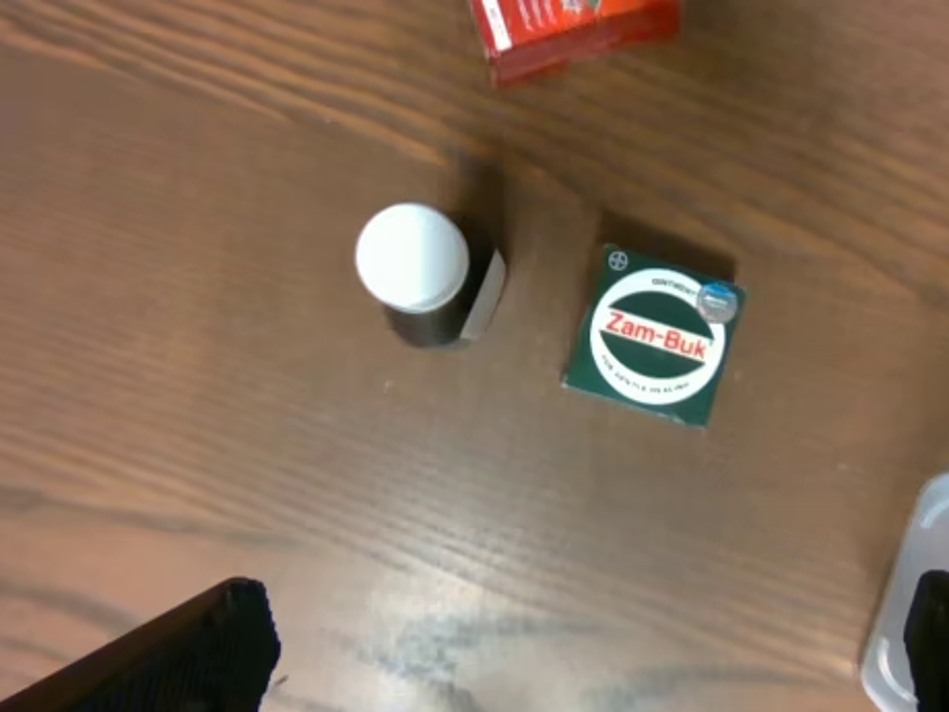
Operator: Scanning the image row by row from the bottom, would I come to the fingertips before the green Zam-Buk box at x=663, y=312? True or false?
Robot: true
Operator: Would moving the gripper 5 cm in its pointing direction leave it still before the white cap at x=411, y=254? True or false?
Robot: true
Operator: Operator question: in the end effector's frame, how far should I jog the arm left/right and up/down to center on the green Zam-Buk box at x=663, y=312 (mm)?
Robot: right 37 mm; down 28 mm
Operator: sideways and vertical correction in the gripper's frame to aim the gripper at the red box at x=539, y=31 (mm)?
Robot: left 14 mm; up 77 mm
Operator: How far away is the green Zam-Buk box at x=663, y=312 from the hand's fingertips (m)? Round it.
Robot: about 0.20 m
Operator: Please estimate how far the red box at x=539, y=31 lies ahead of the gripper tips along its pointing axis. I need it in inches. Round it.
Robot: about 9 in
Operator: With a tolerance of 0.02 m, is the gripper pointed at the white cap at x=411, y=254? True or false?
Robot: false
